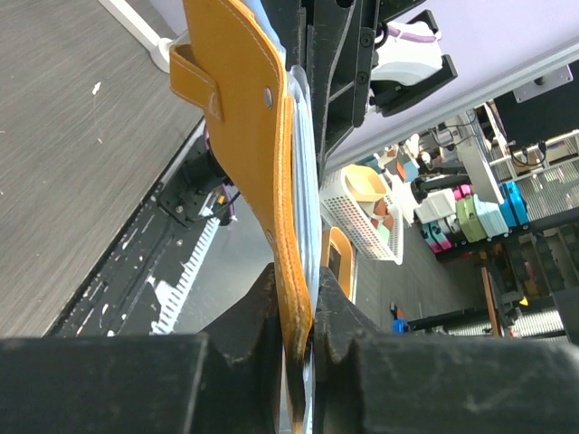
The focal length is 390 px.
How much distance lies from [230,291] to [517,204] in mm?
4969

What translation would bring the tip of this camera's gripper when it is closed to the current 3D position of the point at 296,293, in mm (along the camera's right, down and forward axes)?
(0, 0, -53)

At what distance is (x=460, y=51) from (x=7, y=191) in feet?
2.546

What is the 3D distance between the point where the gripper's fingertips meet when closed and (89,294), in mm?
412

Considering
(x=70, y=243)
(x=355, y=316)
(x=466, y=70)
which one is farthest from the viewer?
(x=466, y=70)

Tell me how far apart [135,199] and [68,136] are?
11.8cm

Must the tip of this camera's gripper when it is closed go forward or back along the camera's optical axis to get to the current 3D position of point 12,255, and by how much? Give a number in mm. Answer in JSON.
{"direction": "forward", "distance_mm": 273}

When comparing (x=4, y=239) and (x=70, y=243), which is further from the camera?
(x=70, y=243)

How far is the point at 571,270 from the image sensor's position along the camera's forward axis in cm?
453.1

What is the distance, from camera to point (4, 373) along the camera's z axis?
0.032 meters

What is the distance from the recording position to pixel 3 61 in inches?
19.19

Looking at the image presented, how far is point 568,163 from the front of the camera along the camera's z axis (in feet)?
15.828

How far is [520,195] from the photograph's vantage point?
4.747 metres

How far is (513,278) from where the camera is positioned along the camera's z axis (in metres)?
4.848

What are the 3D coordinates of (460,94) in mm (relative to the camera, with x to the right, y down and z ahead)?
(359, -256, 805)

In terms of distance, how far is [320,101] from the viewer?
0.152 meters

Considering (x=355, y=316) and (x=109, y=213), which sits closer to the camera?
(x=355, y=316)

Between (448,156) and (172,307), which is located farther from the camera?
(448,156)

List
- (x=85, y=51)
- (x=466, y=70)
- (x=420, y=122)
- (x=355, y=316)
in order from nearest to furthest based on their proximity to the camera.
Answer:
(x=355, y=316) < (x=85, y=51) < (x=466, y=70) < (x=420, y=122)

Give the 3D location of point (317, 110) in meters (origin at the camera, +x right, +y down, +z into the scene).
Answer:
(0.011, -0.041, 0.152)

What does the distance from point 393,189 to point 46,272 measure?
1312mm

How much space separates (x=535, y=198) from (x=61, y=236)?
18.567ft

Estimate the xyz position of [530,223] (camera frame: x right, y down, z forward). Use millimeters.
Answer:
(3064, 88, 4843)

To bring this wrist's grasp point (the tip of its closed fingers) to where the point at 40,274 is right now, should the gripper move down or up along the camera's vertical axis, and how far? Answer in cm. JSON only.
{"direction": "down", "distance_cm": 4.5}

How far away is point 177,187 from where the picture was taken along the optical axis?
64.5 cm

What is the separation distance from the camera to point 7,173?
0.447m

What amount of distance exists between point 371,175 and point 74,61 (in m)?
0.816
